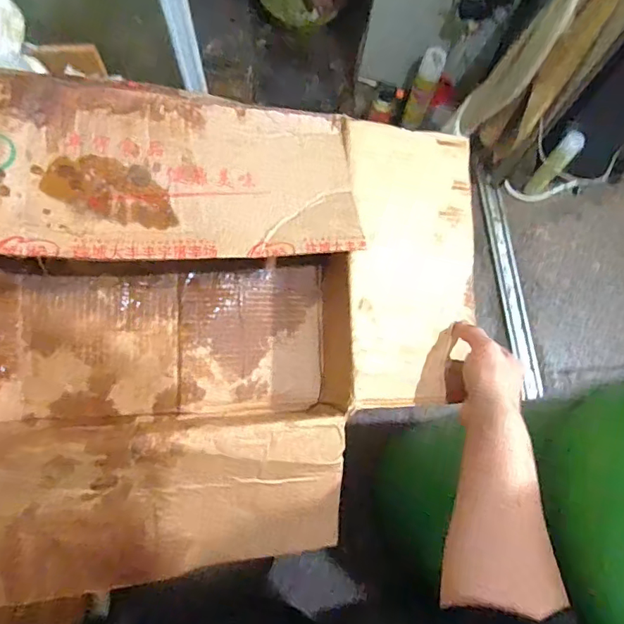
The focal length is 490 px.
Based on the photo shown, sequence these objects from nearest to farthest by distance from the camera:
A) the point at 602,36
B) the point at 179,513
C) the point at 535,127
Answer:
the point at 179,513, the point at 602,36, the point at 535,127

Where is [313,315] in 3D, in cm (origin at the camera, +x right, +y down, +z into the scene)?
(0.1, 0.4, 57.7)

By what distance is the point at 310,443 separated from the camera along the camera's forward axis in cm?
48.1

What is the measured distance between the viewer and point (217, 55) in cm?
148.4

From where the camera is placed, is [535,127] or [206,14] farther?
[206,14]

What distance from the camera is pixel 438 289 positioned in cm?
54.3

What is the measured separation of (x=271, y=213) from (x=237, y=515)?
0.30 metres

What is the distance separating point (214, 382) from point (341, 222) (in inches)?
8.77

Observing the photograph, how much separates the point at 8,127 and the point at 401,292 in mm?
389

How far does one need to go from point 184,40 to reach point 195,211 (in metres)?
0.87

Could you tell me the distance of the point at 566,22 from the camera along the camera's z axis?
1039 millimetres

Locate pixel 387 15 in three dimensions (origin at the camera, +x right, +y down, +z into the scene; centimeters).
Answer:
(19.5, -77.3, 127.0)

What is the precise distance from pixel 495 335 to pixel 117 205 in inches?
52.26

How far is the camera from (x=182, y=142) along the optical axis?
1.497 feet

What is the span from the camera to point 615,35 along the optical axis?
3.403 ft

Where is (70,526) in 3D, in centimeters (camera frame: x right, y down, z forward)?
(-22.0, 19.5, 44.4)

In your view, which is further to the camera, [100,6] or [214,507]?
[100,6]

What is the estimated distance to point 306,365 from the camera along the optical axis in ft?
1.87

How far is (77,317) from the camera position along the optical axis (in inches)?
20.03

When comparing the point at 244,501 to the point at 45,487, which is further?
the point at 244,501

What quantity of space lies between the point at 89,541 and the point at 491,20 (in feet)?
4.75

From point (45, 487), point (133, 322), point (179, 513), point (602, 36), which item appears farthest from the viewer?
point (602, 36)

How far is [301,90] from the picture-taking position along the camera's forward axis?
1567 millimetres
